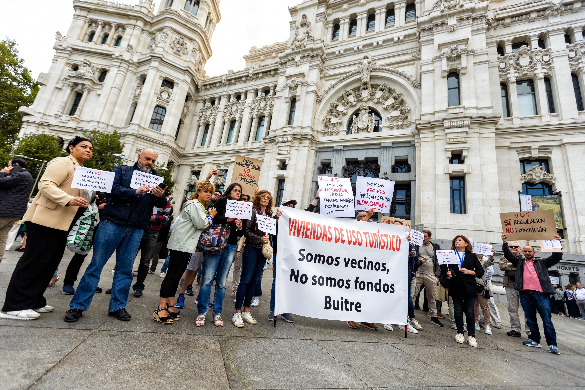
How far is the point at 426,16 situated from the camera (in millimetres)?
17266

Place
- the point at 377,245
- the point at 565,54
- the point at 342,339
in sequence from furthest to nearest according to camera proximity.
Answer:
the point at 565,54, the point at 377,245, the point at 342,339

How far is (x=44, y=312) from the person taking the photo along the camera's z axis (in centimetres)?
337

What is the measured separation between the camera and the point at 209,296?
389cm

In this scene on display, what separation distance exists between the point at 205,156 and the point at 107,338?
2468cm

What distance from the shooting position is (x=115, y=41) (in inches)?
1088

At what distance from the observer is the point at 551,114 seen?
14.7 metres

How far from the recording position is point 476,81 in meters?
15.1

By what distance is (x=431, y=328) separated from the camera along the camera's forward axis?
229 inches

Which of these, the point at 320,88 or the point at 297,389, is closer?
the point at 297,389

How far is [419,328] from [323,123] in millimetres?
16859

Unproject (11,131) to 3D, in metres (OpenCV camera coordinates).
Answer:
(-30.97, -7.02, 27.62)

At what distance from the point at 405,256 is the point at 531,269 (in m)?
3.14

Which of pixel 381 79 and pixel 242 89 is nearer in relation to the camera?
pixel 381 79

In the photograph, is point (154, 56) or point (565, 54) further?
point (154, 56)

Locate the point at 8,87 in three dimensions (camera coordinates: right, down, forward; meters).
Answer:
(-31.06, -11.76, 27.38)

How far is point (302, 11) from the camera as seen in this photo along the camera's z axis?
75.0 feet

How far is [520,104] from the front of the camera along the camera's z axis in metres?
15.9

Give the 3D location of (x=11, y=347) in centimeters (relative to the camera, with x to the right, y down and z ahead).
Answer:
(-260, 141, 231)

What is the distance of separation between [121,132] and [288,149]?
55.4 ft

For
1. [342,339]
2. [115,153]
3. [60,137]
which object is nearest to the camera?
[342,339]

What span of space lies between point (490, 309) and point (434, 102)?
42.2 feet

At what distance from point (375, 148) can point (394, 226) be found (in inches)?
538
